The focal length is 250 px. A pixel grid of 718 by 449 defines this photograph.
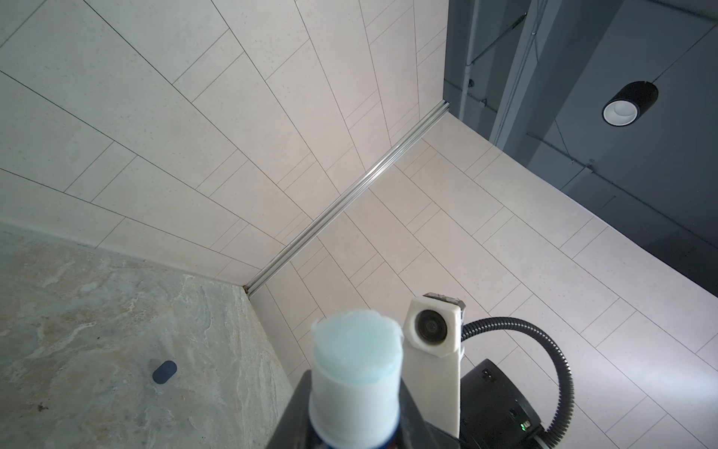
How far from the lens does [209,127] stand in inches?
20.00

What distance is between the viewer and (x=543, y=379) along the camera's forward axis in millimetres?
624

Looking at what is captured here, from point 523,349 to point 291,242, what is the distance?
760 millimetres

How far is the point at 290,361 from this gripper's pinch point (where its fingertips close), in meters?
0.81

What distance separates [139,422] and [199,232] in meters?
0.40

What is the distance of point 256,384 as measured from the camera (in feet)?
2.00

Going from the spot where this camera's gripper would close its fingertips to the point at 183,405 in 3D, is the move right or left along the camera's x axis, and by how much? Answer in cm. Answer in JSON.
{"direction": "left", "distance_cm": 28.0}

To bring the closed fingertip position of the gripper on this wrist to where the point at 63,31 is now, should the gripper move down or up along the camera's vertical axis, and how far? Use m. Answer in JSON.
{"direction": "up", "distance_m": 0.305}

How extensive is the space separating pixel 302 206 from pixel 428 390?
0.71 metres

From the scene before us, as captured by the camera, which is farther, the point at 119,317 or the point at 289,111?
the point at 289,111

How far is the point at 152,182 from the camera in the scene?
0.51m

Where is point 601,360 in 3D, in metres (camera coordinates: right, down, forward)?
(0.622, 0.273, 0.607)

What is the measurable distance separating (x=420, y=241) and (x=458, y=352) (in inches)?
26.33

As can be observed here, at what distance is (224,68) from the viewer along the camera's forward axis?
458 mm

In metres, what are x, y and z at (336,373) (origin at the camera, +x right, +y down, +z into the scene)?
(-0.002, 0.031, 0.061)

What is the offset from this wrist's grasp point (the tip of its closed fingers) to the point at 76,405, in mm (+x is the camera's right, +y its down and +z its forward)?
(-344, 146, 223)

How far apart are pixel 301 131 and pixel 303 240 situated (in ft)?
1.25

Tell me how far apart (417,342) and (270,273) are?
81.2cm

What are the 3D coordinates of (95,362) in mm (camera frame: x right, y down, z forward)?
(-367, 168, 365)

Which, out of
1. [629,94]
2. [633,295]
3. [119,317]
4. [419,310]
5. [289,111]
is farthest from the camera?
[629,94]

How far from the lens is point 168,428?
386mm

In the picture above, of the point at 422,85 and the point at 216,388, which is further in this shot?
the point at 422,85

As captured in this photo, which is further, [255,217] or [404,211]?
[404,211]

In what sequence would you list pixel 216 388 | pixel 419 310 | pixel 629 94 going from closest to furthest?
pixel 419 310, pixel 216 388, pixel 629 94

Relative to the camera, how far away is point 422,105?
85.7 cm

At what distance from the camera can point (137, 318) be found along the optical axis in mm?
470

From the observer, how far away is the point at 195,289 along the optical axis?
0.66 m
